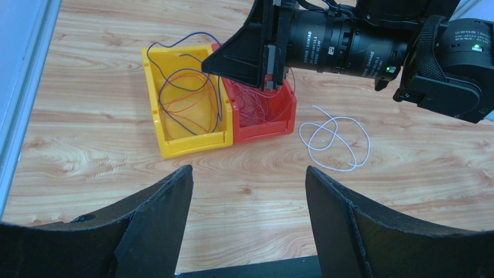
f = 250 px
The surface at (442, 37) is 311 mm above the tabletop.
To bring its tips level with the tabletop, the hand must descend 284 mm.
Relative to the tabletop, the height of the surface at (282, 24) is 278 mm.
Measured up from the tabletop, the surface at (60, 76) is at 0 mm.
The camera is 424 mm above the tabletop.
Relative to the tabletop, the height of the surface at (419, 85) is 292 mm.
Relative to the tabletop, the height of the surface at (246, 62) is 215 mm.
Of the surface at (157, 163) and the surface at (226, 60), the surface at (157, 163) is lower.
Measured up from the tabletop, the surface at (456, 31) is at 317 mm.
